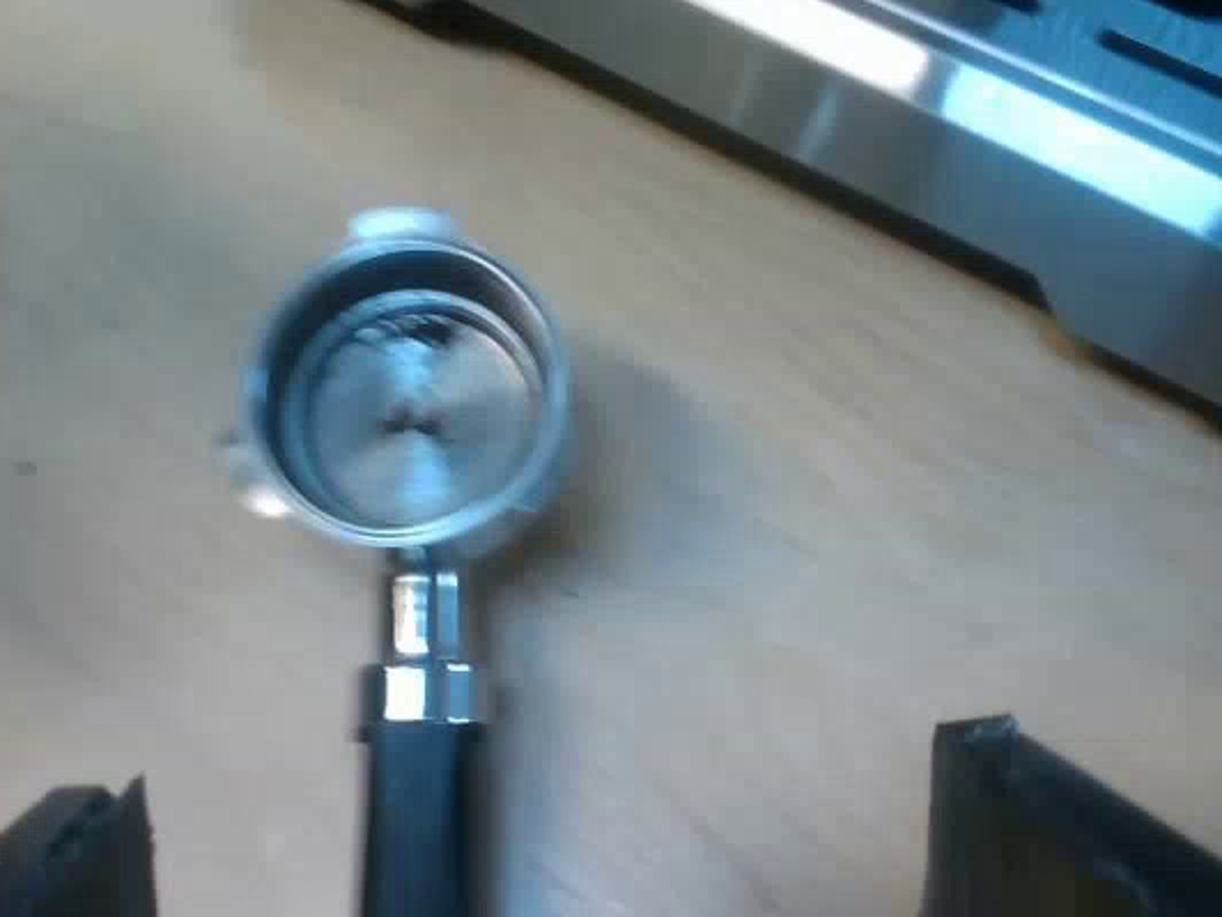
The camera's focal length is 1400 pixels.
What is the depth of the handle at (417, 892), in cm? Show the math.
Real size ≈ 1.9 cm
Edges: (364, 892), (467, 893)
Apparent size = √((467 − 364)² + (893 − 892)²) = 103 px
Distance = focal length × real size / apparent size = 1400 × 1.9 / 103 = 25.8 cm
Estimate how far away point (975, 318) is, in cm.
31.6
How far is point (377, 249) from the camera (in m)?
0.26
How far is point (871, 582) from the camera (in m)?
0.30
